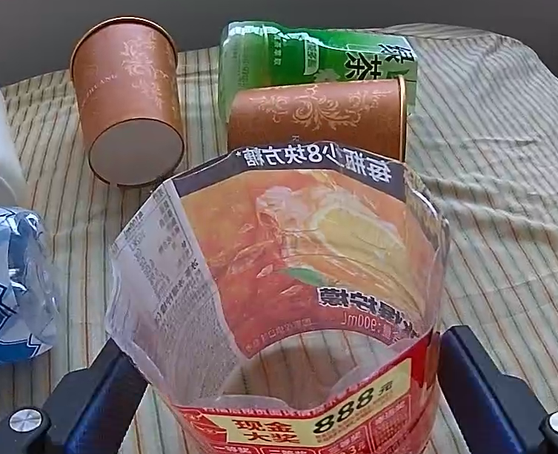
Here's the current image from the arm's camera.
(1) Which of the point at (88, 351) and the point at (87, 89) is at the front, depth-wise?
Solution: point at (88, 351)
(2) Is the point at (394, 85) or the point at (432, 49) the nearer one?
Solution: point at (394, 85)
(3) nearer the camera? the point at (551, 443) or the point at (508, 254)
Solution: point at (551, 443)
(4) Work out how far the point at (104, 185) is from the camera's viewpoint. Use millimeters.
Solution: 249
(5) what is distance between the point at (432, 49) and the point at (87, 89)
Use millimeters.
Solution: 285
(6) Determine the distance from the point at (88, 351) to the point at (104, 185). Use millimeters.
Solution: 105
